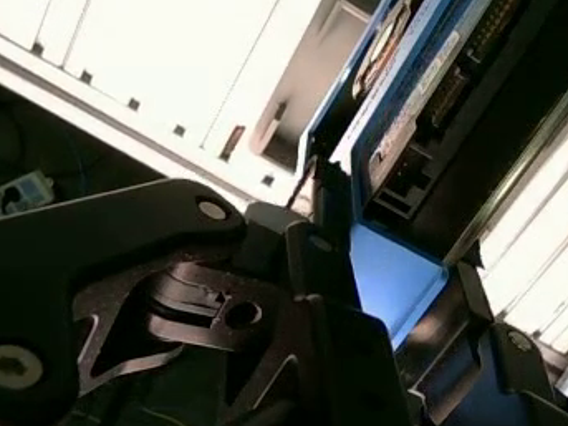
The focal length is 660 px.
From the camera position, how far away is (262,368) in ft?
0.34

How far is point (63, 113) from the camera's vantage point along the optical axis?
0.53 m

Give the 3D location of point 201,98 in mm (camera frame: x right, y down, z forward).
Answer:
(-62, -87, 521)

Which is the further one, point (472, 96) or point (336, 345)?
point (472, 96)

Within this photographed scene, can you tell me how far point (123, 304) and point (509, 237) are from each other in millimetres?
483

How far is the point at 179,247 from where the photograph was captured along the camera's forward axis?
10.0 centimetres

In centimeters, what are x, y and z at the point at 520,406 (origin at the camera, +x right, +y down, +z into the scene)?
(3.7, 3.0, 9.7)

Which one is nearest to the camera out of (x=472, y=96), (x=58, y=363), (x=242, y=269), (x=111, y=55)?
(x=58, y=363)

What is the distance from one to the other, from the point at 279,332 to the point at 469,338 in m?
0.04

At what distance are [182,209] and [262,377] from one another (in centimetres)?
2.9

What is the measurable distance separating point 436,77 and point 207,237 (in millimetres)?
61

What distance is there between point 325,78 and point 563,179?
0.677 feet

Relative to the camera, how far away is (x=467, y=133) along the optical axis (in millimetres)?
134

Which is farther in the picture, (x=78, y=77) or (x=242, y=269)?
(x=78, y=77)

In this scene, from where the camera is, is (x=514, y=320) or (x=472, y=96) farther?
(x=514, y=320)

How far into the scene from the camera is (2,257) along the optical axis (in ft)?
0.27

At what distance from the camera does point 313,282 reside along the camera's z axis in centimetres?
10.6

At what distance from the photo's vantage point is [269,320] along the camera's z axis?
0.11 m

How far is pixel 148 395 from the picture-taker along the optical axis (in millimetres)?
1647

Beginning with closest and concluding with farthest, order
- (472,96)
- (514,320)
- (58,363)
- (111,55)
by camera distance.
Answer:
1. (58,363)
2. (472,96)
3. (111,55)
4. (514,320)

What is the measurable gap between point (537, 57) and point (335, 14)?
0.35 metres

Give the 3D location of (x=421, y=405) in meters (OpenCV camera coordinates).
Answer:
(0.027, 0.037, 0.122)

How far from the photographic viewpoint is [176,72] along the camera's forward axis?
515 millimetres
